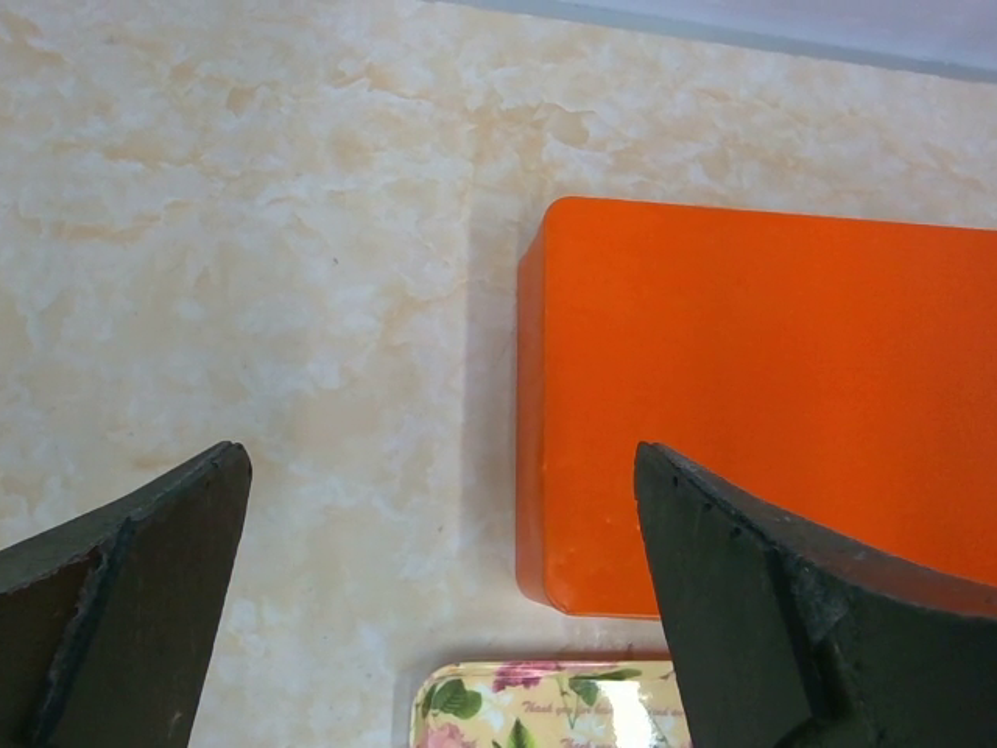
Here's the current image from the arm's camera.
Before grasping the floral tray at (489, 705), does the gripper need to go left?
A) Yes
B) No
B
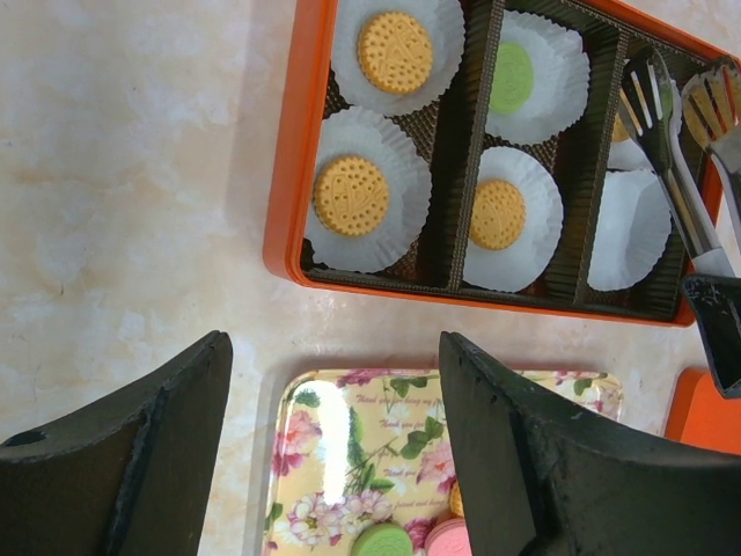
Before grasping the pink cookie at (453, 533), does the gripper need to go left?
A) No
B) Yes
A
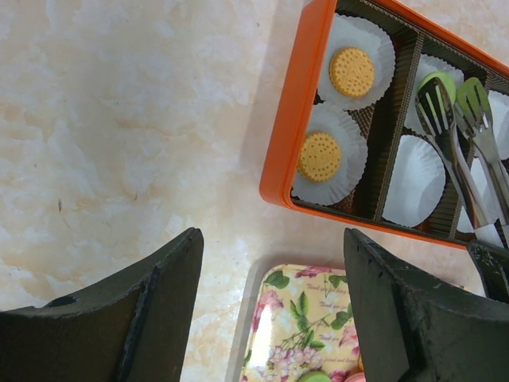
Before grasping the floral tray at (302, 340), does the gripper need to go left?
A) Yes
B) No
B
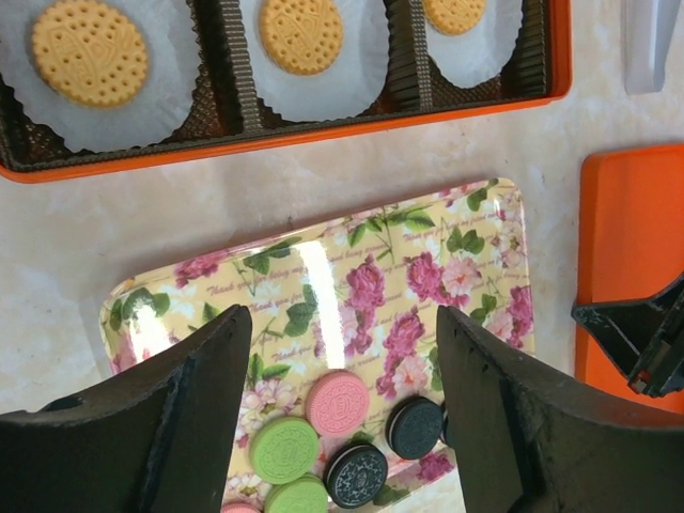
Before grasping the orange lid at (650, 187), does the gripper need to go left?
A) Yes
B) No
B
